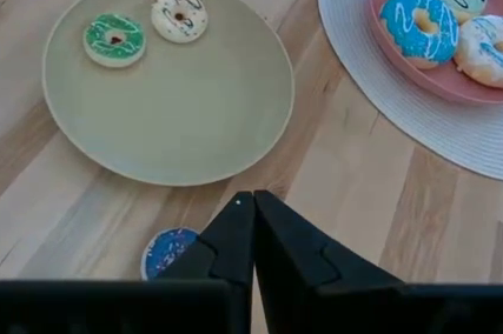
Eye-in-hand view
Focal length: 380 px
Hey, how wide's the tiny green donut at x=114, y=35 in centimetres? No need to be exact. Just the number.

5

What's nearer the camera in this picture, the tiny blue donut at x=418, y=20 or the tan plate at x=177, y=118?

tan plate

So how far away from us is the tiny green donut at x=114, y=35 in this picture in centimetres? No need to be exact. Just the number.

31

